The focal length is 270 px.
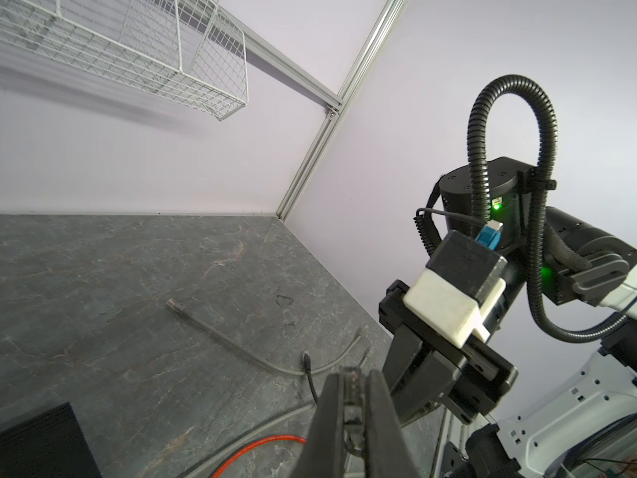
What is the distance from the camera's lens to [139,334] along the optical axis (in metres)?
0.408

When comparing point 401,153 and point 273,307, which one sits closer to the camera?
point 273,307

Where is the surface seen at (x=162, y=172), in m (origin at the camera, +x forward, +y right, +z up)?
(0.606, -0.325, 0.132)

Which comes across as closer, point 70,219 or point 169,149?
point 70,219

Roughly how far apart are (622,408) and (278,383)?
47.2 cm

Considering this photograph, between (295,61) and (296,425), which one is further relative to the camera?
(295,61)

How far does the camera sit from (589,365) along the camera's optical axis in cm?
33.8

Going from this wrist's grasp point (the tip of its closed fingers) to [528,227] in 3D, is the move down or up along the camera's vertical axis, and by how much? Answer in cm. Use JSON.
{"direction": "up", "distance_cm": 5.8}

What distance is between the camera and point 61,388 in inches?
12.76

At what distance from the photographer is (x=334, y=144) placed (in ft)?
2.846

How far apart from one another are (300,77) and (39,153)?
0.493 m

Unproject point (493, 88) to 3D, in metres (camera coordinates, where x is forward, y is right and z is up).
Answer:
(0.145, 0.102, 0.082)

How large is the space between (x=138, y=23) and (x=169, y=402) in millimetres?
503

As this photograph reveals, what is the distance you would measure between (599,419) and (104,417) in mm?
597

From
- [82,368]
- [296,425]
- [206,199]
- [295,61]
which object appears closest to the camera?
[82,368]

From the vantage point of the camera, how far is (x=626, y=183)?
0.501 m

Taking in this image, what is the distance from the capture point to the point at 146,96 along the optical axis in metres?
0.510

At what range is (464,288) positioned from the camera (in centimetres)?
11.9

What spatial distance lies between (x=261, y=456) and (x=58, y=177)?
1.702 ft

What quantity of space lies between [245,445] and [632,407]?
49.1cm

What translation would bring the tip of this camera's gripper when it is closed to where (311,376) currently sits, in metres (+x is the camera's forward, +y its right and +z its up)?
(0.399, -0.019, -0.182)

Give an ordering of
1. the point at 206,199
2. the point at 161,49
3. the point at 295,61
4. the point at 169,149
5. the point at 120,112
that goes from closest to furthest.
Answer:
the point at 161,49, the point at 120,112, the point at 169,149, the point at 295,61, the point at 206,199

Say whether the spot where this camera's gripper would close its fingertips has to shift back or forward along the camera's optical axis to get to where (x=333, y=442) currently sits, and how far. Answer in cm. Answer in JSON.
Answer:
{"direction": "back", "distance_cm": 3.0}

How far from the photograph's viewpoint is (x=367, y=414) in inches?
2.87

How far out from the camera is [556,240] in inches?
7.84

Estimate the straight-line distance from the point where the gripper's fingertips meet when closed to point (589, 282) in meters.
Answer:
0.235

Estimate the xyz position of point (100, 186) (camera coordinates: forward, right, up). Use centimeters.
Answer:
(54.0, -39.6, 9.1)
